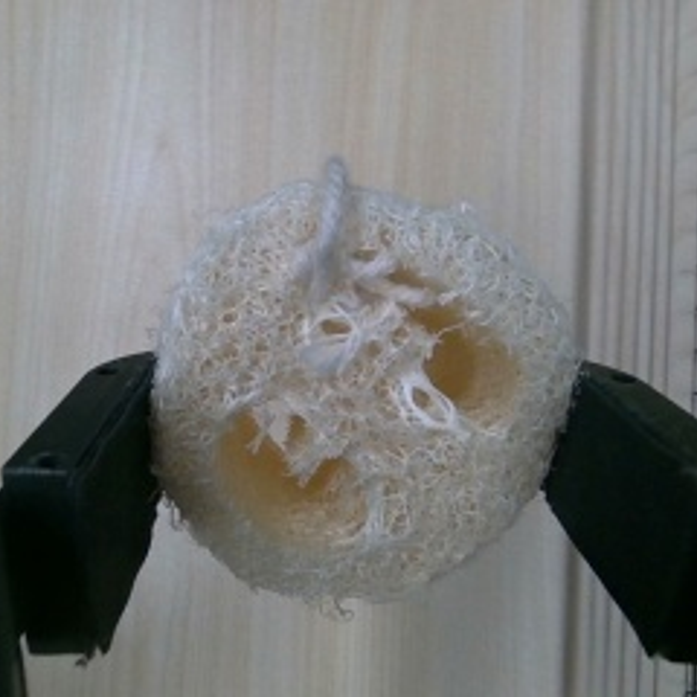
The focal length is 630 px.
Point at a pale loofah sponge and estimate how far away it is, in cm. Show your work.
Location: (367, 358)
Endpoints: (280, 592), (424, 211)
Apparent size = √((424 - 280)² + (592 - 211)²) = 407 px
True size ≈ 4.8 cm
Depth = focal length × true size / apparent size = 630 × 4.8 / 407 = 7.4 cm
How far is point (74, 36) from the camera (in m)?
0.222
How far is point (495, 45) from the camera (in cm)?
20.8
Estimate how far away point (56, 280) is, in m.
0.220
